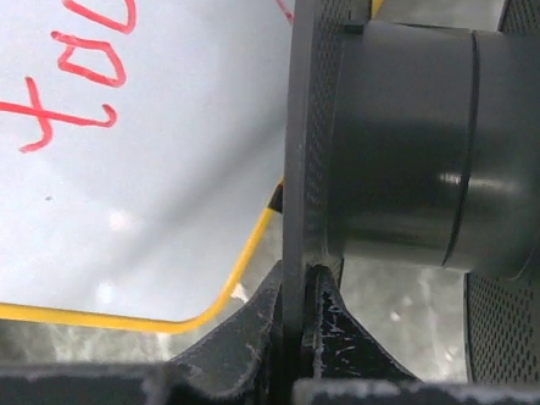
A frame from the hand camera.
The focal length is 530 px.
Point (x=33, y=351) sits 33.4 cm from the camera.
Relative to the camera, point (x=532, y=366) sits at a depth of 12.7 cm.
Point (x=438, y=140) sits 13.3 cm from the camera.
